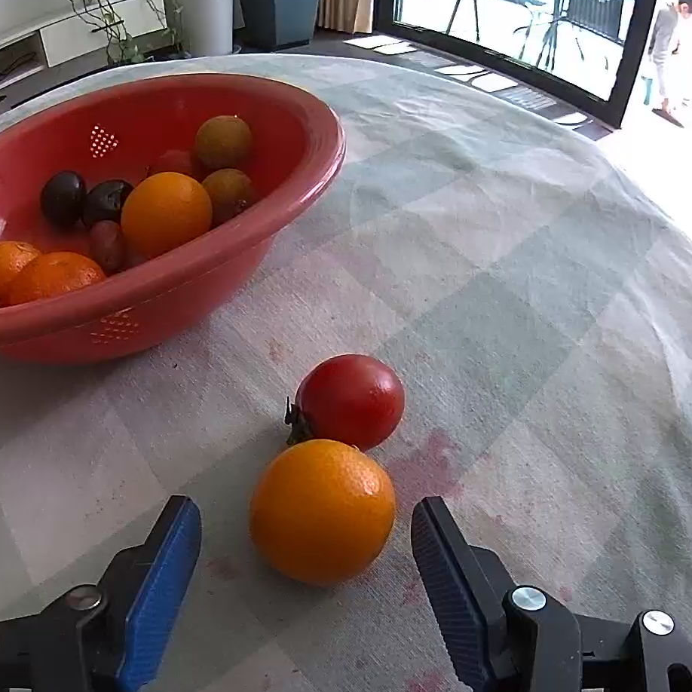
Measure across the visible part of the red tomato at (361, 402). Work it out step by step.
True size ≈ 3.2 cm
Endpoints: (293, 398), (404, 406)
Apparent size = √((404 − 293)² + (406 − 398)²) = 111 px
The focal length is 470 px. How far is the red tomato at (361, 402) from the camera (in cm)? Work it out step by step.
Distance from the camera = focal length × true size ÷ apparent size = 470 × 3.2 ÷ 111 = 13.5 cm
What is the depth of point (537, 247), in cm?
20.4
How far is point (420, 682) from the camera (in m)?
0.10
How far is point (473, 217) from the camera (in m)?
0.21
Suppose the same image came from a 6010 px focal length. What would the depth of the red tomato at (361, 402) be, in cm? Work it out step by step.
Distance from the camera = focal length × true size ÷ apparent size = 6010 × 3.2 ÷ 111 = 173.3 cm
